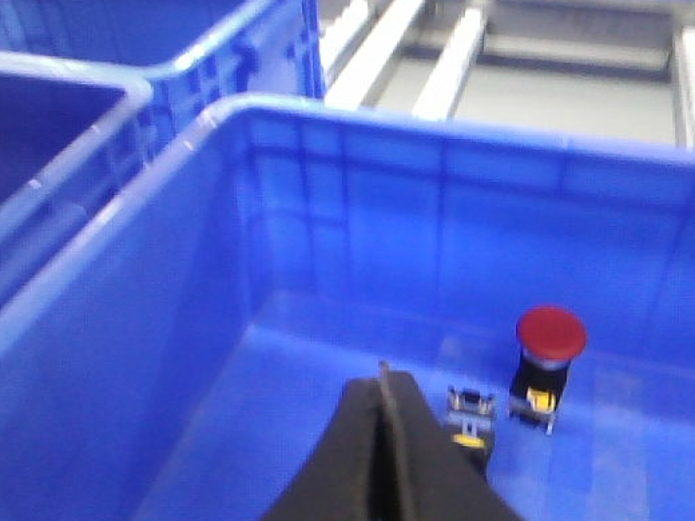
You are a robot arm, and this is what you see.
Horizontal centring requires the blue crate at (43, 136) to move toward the right.
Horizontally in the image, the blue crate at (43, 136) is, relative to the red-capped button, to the left.
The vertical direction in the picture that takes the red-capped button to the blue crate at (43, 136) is up.
